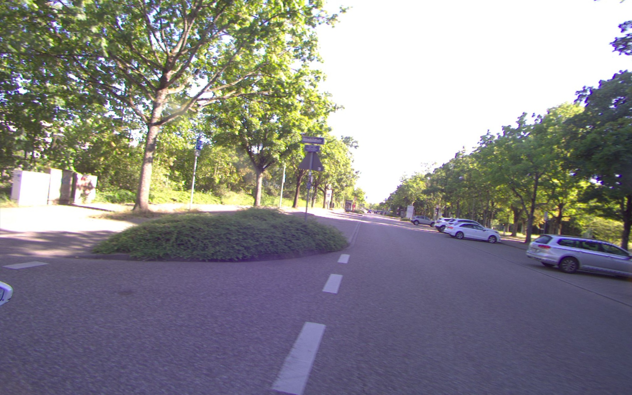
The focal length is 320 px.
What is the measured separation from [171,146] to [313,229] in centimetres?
1196

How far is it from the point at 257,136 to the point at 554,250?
1617cm

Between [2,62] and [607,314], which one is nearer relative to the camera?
[607,314]

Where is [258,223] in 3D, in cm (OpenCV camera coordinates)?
(-154, 44, 855)

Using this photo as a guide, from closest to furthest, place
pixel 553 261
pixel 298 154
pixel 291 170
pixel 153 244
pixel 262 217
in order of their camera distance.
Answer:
pixel 153 244, pixel 262 217, pixel 553 261, pixel 298 154, pixel 291 170

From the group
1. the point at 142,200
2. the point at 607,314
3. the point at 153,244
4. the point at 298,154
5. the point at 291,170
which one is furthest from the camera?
the point at 291,170

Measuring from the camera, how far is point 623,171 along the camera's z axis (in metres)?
15.8

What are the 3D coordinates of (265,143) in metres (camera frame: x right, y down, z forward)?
(-3.26, -3.77, 20.17)

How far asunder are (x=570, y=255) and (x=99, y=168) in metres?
19.6

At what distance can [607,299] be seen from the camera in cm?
904

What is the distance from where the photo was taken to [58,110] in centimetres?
1207

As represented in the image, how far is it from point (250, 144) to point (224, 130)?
123 inches

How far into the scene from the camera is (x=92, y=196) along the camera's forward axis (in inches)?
466

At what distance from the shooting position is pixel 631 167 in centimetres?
1585

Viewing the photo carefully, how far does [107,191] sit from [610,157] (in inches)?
862

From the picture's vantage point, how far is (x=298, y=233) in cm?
928

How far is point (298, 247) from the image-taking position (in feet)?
28.8

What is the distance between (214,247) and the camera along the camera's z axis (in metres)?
7.16

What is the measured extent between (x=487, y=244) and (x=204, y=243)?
23.8m

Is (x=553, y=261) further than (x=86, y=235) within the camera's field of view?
Yes

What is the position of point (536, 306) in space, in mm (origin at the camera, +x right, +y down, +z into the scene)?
(4589, 2009, 6794)

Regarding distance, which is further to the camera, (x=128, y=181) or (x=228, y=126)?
(x=228, y=126)

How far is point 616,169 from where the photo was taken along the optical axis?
49.1 feet
